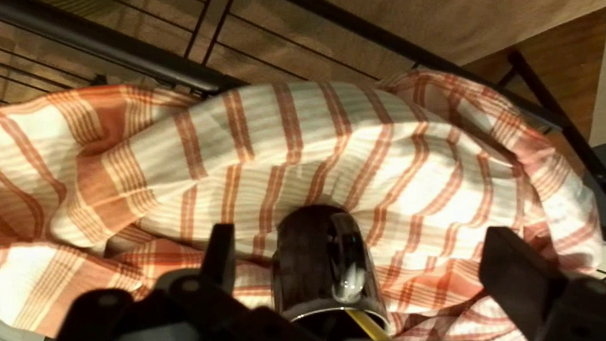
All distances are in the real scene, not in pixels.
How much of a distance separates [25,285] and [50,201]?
0.078 m

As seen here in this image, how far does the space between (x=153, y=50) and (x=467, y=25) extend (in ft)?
1.484

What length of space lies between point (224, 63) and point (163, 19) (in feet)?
0.300

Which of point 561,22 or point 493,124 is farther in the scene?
point 561,22

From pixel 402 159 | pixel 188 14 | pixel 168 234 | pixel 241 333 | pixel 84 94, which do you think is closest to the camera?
pixel 241 333

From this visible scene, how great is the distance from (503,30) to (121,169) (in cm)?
51.0

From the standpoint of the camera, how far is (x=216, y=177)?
301mm

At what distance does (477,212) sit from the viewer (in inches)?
12.27

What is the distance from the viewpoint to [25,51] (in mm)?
552

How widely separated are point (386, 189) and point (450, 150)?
47 millimetres

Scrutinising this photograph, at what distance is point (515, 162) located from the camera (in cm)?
33.0

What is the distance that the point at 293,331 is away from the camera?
8.9 cm

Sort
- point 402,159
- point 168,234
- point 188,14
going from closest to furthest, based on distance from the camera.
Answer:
1. point 402,159
2. point 168,234
3. point 188,14

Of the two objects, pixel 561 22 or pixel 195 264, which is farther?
pixel 561 22

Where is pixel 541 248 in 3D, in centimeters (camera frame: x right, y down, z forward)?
(19.2, 6.4, 38.4)

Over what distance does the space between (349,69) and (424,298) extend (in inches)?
12.38

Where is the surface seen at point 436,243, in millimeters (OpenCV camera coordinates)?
(100, 55, 353)

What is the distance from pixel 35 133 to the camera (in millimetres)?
264

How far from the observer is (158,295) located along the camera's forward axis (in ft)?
0.371

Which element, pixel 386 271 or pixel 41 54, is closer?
pixel 386 271

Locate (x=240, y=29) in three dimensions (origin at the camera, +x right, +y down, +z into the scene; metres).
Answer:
(-0.077, -0.169, 0.558)

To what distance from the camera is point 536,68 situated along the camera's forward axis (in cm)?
64.0

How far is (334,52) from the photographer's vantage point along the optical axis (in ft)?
1.932
